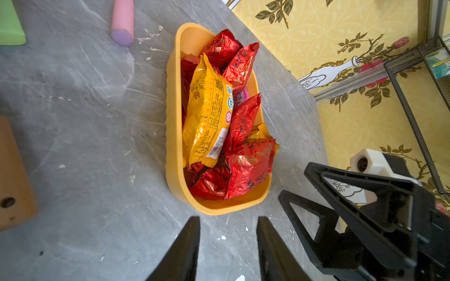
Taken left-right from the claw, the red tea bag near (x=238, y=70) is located 0.019 m right.
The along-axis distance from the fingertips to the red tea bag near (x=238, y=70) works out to 0.191 m.
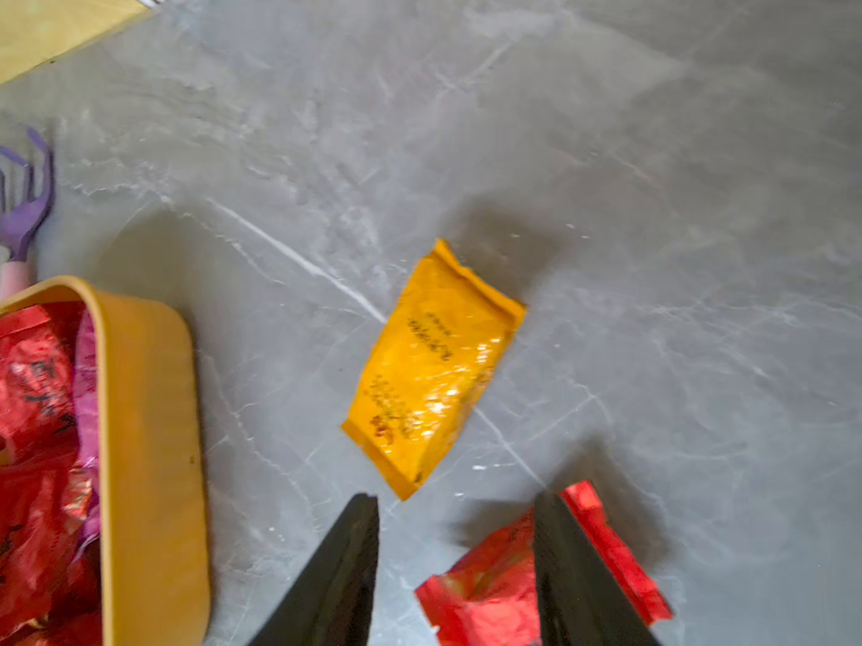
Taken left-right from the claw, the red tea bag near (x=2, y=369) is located 0.243 m left.
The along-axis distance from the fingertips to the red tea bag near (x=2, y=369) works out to 0.116 m.
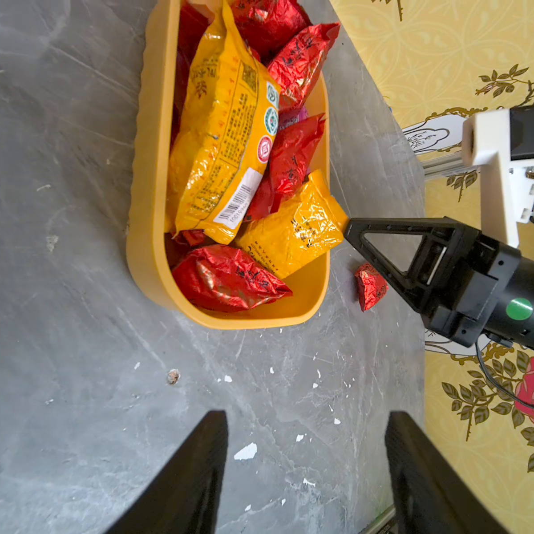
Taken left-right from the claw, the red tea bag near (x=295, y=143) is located 0.004 m left.
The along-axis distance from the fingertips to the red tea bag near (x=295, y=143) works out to 0.165 m.
